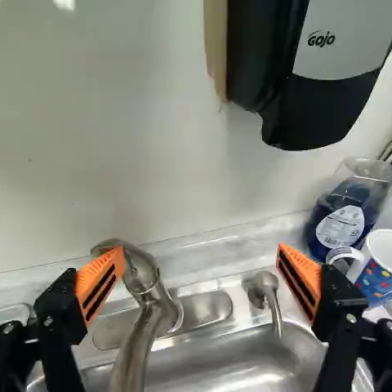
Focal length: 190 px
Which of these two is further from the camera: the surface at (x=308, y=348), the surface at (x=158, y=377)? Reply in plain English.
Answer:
It would be the surface at (x=158, y=377).
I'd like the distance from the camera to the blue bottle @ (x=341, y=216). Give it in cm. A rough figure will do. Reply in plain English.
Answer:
Somewhere near 31 cm.
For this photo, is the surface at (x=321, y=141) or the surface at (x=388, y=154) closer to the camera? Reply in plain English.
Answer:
Pretty sure it's the surface at (x=321, y=141).
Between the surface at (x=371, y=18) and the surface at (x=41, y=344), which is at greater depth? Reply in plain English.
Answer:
The farther one is the surface at (x=371, y=18).
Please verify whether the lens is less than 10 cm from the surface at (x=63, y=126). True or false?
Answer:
False.
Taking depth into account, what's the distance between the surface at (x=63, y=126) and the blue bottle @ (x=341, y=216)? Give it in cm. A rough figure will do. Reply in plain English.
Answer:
It's about 41 cm.
